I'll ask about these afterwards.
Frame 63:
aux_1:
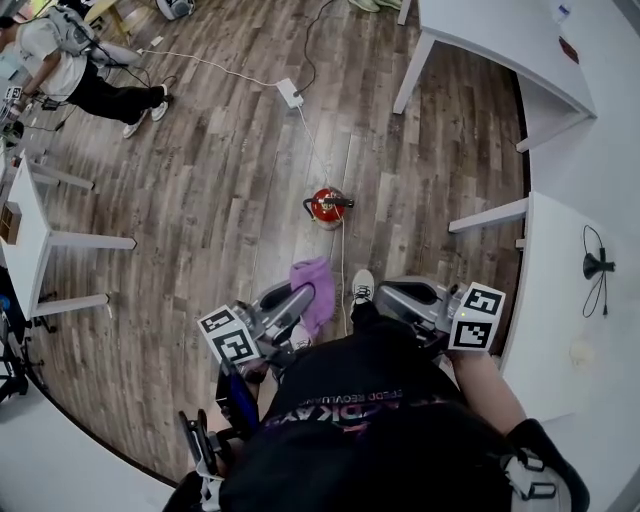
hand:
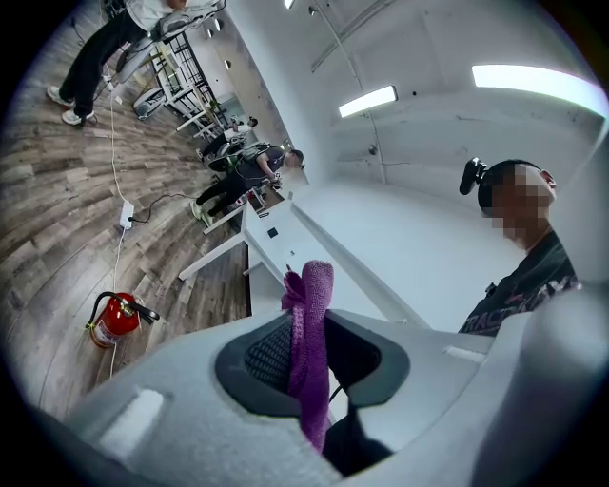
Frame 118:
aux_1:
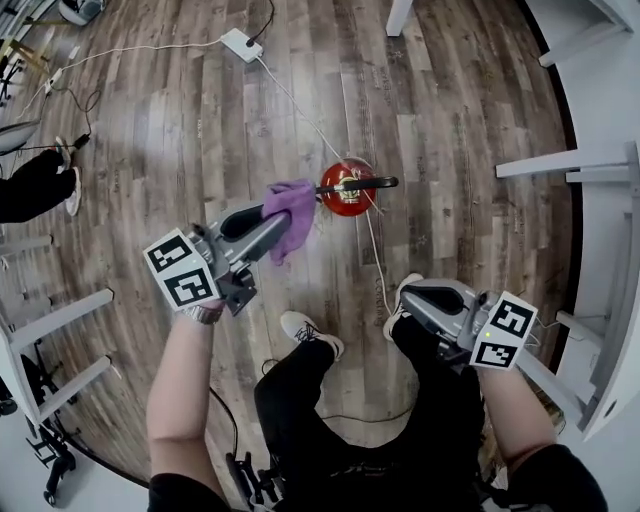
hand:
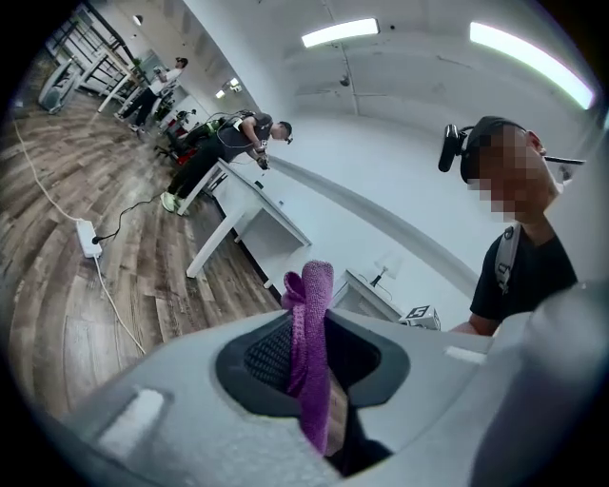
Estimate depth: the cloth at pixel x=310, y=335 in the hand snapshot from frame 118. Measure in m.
0.09 metres
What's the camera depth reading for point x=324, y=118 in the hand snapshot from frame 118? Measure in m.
2.32 metres
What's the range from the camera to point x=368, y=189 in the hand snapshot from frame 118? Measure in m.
1.44 metres
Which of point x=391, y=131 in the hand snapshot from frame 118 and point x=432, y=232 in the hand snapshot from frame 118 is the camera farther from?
point x=391, y=131 in the hand snapshot from frame 118
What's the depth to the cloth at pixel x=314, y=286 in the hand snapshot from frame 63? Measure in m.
0.11 metres
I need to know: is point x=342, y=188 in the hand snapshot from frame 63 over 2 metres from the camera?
yes
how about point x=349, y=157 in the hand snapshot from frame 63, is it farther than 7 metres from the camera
no
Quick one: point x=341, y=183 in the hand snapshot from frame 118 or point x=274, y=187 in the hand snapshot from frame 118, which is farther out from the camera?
point x=274, y=187 in the hand snapshot from frame 118
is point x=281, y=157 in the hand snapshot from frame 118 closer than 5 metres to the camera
yes
